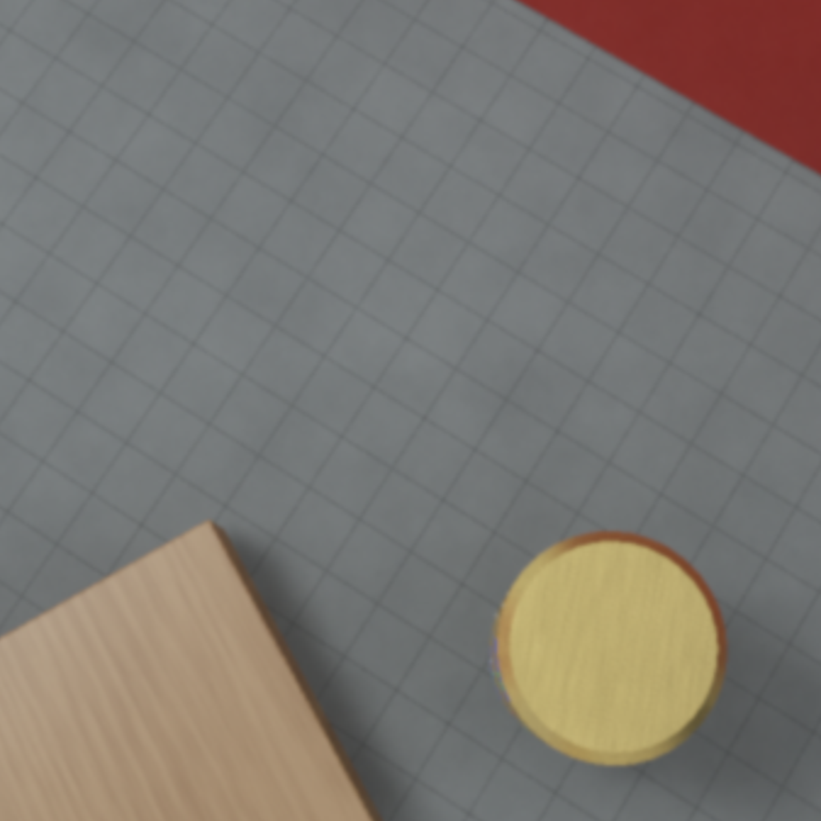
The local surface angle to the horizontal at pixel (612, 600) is 0 degrees.
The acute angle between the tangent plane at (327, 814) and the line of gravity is 90 degrees.
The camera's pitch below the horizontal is 79 degrees.
